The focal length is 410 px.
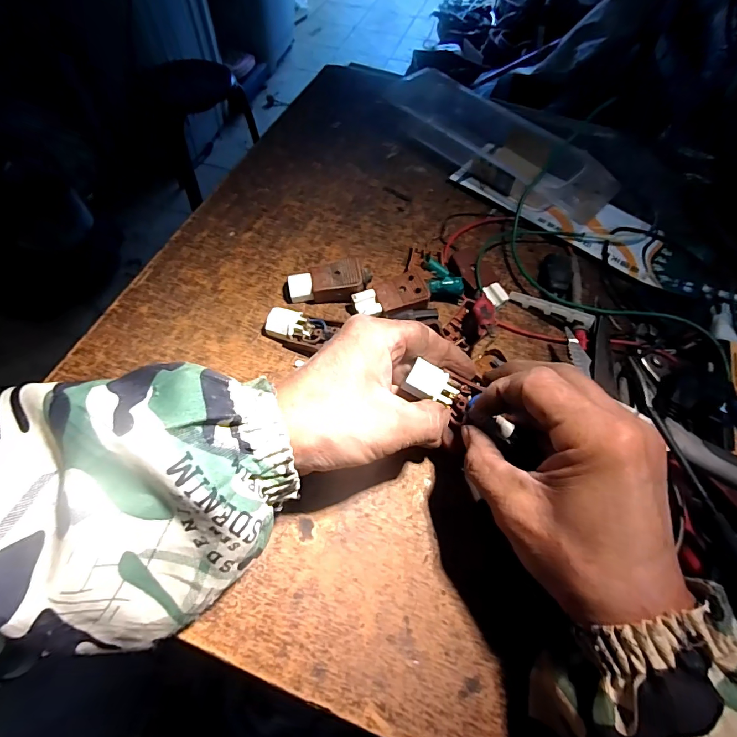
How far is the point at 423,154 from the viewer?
1.446 ft

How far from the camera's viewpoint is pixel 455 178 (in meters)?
0.419

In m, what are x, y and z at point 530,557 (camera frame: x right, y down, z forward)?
(0.076, 0.088, 0.199)

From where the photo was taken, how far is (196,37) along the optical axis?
1.470 meters

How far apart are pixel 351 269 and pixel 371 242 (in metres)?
0.064

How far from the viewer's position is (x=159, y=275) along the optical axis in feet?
1.106

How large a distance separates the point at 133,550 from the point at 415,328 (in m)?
0.182

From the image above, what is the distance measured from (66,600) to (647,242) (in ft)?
1.634

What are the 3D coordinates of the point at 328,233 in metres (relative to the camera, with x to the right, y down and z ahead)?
(-0.037, -0.125, 0.375)

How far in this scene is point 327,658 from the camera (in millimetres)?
229

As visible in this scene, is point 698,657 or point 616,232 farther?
point 616,232

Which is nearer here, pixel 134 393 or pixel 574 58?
pixel 134 393

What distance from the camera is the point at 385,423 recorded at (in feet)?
0.699

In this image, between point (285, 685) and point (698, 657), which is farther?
point (285, 685)

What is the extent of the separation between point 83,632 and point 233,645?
7.3 centimetres

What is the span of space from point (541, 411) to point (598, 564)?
67 millimetres

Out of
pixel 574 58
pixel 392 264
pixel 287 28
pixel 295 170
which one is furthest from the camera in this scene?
pixel 287 28

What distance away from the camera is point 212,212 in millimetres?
376

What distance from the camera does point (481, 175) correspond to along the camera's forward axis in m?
0.410

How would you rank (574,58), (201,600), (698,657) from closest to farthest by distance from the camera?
(698,657) → (201,600) → (574,58)

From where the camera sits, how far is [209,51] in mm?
1582

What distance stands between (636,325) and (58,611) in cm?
41.2

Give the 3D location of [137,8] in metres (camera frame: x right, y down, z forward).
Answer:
(-0.690, -1.076, 1.174)
